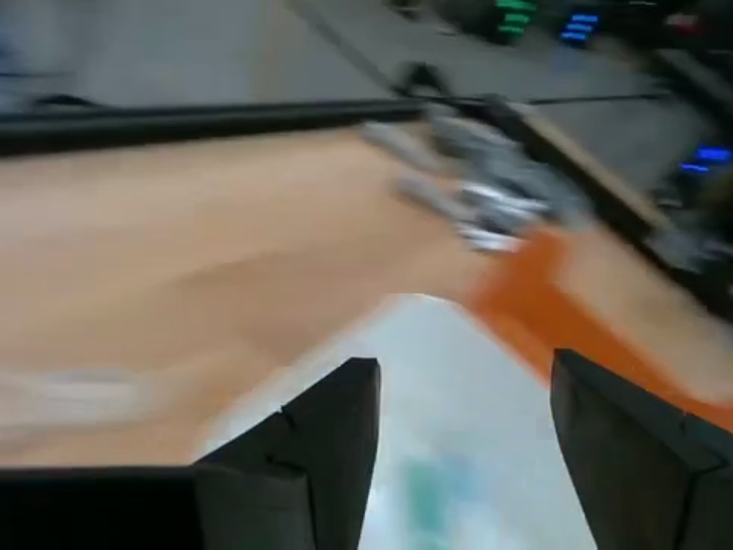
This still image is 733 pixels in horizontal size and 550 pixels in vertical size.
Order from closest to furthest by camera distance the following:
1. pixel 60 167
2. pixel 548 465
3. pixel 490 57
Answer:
pixel 548 465
pixel 60 167
pixel 490 57

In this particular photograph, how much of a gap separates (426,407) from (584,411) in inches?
6.68

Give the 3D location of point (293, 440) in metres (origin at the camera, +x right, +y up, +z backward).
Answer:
(-0.009, -0.022, -0.066)

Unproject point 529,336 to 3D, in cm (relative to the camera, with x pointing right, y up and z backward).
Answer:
(11.8, -4.5, -34.8)

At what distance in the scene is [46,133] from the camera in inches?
12.24

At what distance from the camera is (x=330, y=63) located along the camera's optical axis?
2659 mm

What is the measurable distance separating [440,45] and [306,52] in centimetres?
134.1

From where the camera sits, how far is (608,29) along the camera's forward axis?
4.657 m

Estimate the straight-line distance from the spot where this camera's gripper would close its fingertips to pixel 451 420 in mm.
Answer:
147

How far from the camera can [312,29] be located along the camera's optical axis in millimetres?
2884

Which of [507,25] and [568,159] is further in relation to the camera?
[507,25]

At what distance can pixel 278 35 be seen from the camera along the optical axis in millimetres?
2635

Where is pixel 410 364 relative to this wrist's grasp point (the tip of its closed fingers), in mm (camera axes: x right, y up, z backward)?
(-1, -22, -125)

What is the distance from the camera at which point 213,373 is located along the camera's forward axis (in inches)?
10.07

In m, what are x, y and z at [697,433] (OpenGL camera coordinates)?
(0.045, -0.022, -0.063)

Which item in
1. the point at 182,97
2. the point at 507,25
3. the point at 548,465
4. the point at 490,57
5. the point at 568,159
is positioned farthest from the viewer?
the point at 507,25

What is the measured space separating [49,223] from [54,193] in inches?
0.96

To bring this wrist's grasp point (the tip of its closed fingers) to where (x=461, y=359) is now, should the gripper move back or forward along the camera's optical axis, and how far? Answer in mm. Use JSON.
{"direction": "forward", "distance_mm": 118}

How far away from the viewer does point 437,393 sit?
240 mm

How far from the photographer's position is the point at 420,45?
339.4 centimetres

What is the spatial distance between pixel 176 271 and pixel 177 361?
6.0 centimetres

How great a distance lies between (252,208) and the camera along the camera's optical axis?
1.157ft

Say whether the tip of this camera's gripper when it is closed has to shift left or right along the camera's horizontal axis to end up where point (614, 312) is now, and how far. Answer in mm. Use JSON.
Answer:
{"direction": "right", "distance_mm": 217}

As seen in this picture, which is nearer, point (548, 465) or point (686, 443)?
point (686, 443)

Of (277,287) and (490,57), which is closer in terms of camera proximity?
(277,287)

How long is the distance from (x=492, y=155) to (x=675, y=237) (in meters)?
0.277

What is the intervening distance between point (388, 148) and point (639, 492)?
452mm
